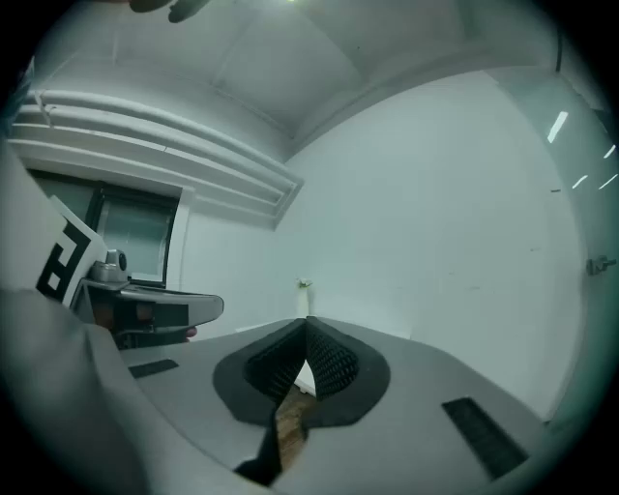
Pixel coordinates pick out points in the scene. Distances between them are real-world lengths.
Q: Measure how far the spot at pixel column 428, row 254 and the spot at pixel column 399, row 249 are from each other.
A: ~6.2 in
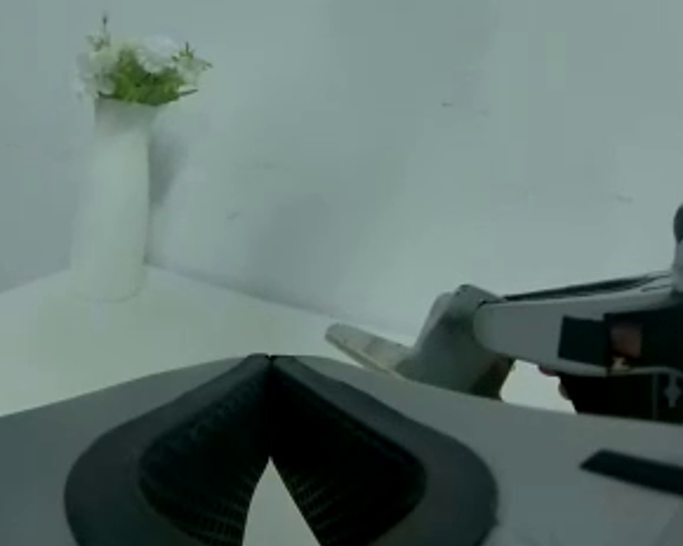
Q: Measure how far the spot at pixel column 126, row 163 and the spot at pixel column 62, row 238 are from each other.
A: ~12.0 in
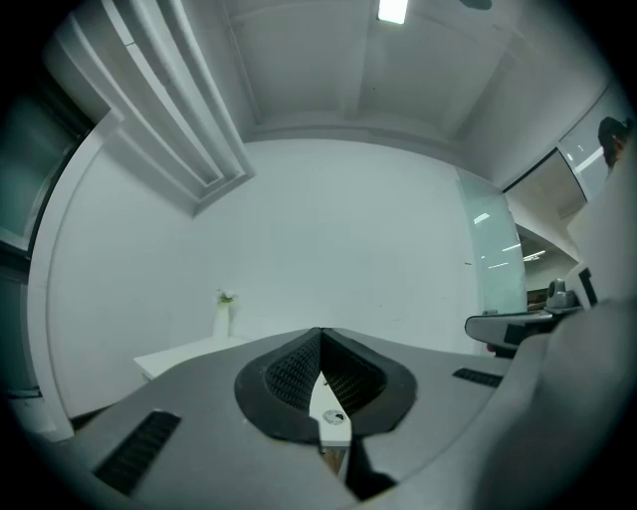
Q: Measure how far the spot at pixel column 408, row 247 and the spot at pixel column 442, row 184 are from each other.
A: ~30.0 in
